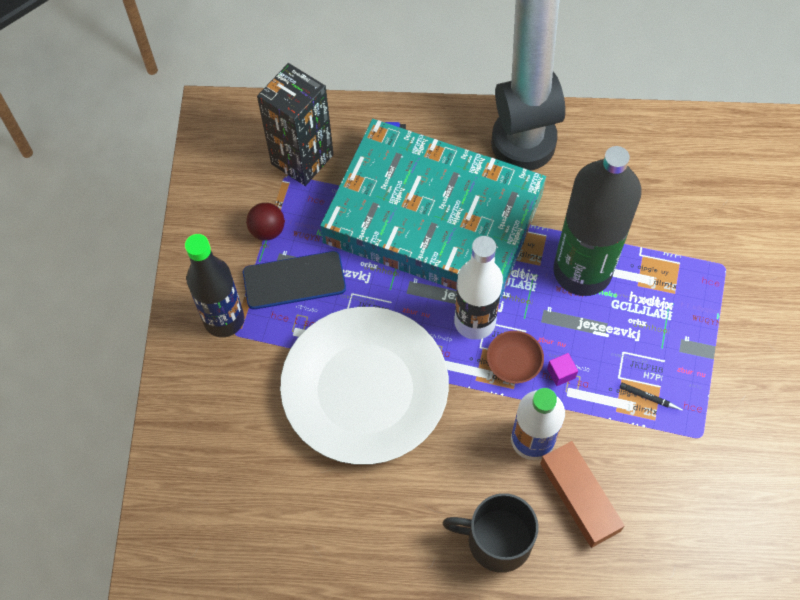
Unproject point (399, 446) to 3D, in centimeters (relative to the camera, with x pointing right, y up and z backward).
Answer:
(-0.1, -19.9, -156.4)

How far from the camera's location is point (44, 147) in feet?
9.38

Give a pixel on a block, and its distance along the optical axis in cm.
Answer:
(582, 494), 151.9 cm

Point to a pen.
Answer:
[648,396]

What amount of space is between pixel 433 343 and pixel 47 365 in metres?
1.31

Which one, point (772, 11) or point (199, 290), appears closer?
point (199, 290)

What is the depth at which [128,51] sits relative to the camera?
9.779 ft

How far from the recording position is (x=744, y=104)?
1.82 metres

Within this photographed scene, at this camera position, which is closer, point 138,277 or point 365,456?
point 365,456

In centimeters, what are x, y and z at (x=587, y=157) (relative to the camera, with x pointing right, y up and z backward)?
(29.0, 22.1, -178.0)

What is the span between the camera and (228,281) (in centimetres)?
153.8

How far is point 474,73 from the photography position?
2941 mm

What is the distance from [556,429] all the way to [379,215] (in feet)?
1.38

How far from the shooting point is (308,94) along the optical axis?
1613 millimetres

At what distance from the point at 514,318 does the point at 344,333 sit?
0.25m

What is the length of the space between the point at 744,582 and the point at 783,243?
515 millimetres

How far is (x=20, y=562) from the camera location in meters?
2.42

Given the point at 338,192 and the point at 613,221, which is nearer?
the point at 613,221

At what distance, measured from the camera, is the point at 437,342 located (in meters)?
1.65
